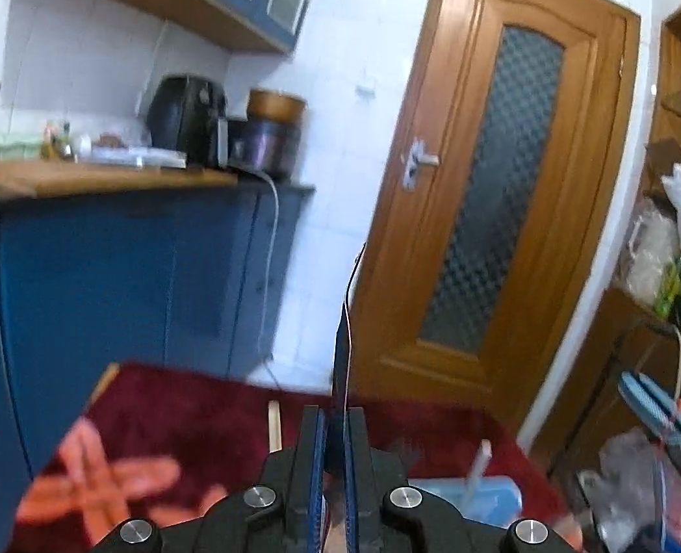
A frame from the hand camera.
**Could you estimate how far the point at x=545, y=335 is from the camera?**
Close to 141.8 cm.

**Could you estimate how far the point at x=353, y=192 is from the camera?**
Close to 154.9 cm.

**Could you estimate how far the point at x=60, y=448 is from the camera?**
Close to 29.0 cm.

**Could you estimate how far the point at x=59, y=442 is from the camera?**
Close to 62.9 cm.

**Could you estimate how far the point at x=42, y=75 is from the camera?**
Close to 77.0 cm.

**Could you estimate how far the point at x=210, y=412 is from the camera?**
Close to 42.7 cm.

